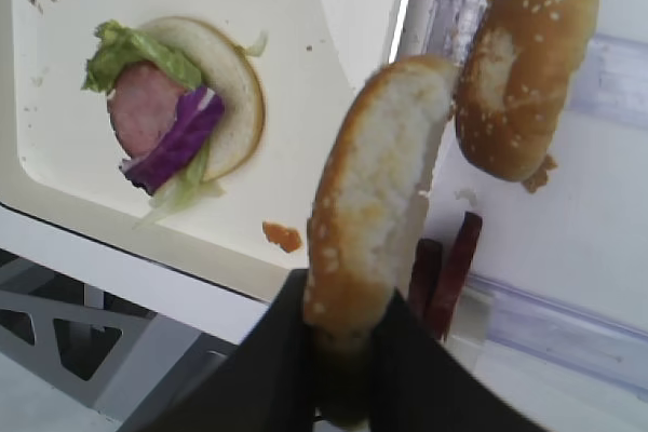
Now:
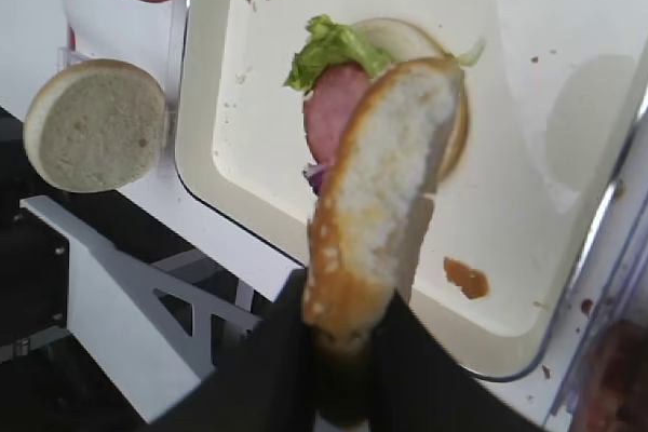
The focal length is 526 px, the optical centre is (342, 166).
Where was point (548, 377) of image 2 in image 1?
hidden
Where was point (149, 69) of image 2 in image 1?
out of view
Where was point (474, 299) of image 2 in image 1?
[291, 252]
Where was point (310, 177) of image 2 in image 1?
[126, 172]
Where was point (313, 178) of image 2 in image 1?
[130, 172]
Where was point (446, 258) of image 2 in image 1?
[264, 222]
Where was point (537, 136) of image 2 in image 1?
[320, 112]
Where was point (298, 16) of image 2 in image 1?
[89, 16]
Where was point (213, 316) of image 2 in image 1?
[55, 321]
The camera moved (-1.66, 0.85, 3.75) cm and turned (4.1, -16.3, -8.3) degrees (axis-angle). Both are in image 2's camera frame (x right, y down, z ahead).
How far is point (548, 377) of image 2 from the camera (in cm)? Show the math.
Match in image 1: hidden, so can't triangulate
Estimated depth ≈ 25.2 cm
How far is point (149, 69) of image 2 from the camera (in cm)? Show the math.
Match in image 1: out of view, so can't triangulate
Estimated depth ≈ 39.6 cm
